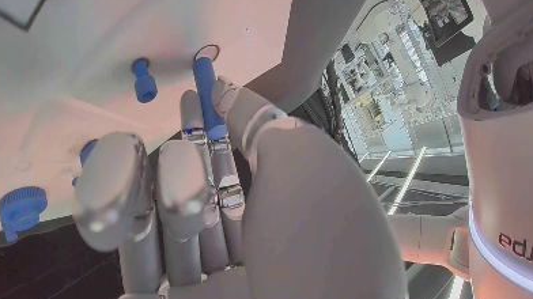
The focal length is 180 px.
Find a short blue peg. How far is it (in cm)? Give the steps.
Pixel: (143, 78)
Edge pixels: (138, 58), (149, 102)
Apparent size = √((149 - 138)² + (102 - 58)²) = 45 px
Real size ≈ 2.4 cm
Depth = focal length × real size / apparent size = 180 × 2.4 / 45 = 9.6 cm
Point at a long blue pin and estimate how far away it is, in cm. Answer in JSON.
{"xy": [205, 93], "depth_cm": 12.6}
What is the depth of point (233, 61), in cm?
16.9
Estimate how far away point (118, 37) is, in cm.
7.2
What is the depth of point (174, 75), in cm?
13.0
